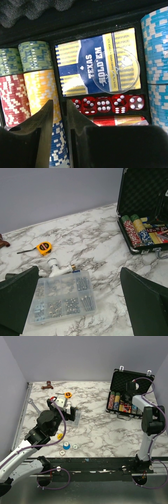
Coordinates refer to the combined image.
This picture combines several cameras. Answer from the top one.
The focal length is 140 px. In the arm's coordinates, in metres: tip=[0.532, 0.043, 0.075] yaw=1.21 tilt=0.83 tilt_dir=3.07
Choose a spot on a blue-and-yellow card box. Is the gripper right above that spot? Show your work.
Blue-and-yellow card box: pixel (75, 59)
Where the gripper would land: (67, 98)
Offset right in the image ≈ 0.012 m
Offset up in the image ≈ 0.048 m
Image right, in the arm's axes = (cos(yaw), sin(yaw)) = (cos(1.21), sin(1.21)) = (0.353, 0.936)
Image up, in the arm's axes = (-sin(yaw), cos(yaw)) = (-0.936, 0.353)
Move = offset right · image right + offset up · image up = 0.012 · (0.353, 0.936) + 0.048 · (-0.936, 0.353) = (-0.041, 0.028) m
Goal = tip + move = (0.532, 0.043) + (-0.041, 0.028) = (0.491, 0.071) m
Length of the move = √((-0.041)² + 0.028²) = 0.050 m
Lined up (within 0.02 m)? 0.050 ≥ 0.02, so no
